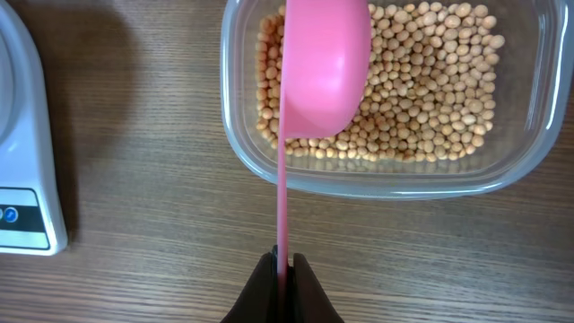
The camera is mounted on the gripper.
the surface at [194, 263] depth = 0.245 m
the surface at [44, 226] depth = 0.233 m
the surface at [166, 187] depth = 0.236 m
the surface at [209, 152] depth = 0.228 m
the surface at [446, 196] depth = 0.151 m
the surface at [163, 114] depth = 0.227 m
